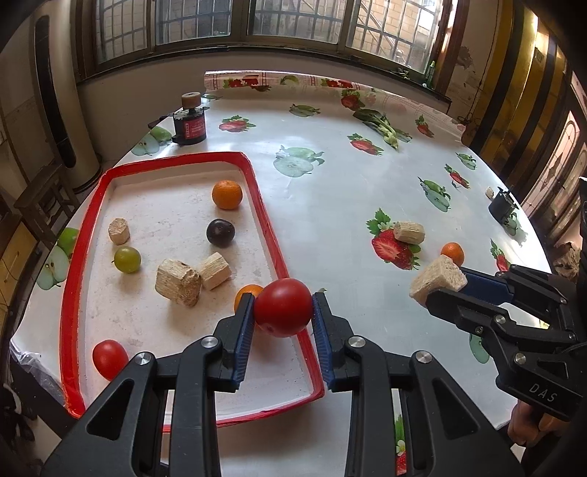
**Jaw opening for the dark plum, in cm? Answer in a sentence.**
I'd estimate 2.8 centimeters.

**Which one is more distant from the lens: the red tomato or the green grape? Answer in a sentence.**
The green grape is further away.

